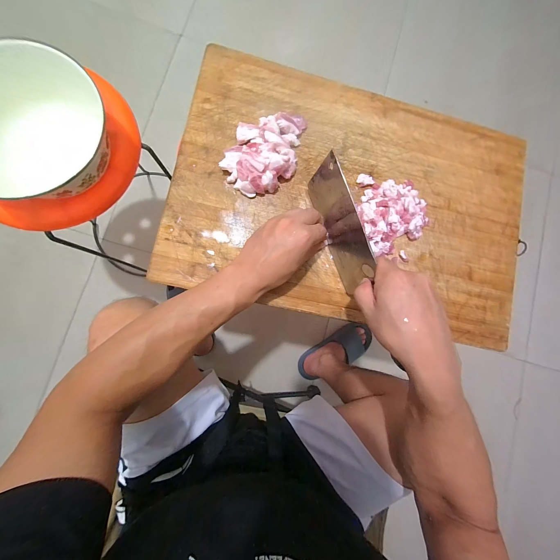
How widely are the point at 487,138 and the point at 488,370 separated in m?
0.98

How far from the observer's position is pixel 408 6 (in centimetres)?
102.4

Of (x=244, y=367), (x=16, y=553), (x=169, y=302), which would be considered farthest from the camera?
(x=244, y=367)

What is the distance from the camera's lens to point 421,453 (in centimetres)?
27.0

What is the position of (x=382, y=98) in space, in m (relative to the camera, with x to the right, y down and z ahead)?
(0.178, -0.313, 0.409)

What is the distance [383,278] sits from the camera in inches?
10.12

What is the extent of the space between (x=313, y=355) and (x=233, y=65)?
720mm

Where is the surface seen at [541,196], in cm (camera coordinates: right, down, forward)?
(109.4, -34.9, 99.1)

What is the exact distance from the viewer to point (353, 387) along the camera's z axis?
514mm

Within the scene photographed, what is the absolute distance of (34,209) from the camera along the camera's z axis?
1.142 ft

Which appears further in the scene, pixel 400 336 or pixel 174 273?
pixel 174 273

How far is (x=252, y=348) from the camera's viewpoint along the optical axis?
2.629 ft

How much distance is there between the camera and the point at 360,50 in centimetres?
105.9

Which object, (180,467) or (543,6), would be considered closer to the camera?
(180,467)

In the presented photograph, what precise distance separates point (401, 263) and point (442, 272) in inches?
3.01

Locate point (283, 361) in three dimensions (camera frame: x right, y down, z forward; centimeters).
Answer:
(1.2, 27.4, 79.9)

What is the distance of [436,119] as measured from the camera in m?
0.41

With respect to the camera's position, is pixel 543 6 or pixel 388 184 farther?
pixel 543 6

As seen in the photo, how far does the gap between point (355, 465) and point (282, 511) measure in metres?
0.14

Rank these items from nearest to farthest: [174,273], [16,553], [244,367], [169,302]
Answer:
[16,553]
[169,302]
[174,273]
[244,367]

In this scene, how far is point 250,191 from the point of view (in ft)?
1.17

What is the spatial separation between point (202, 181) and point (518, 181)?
551mm

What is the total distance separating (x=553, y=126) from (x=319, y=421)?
1.88 metres
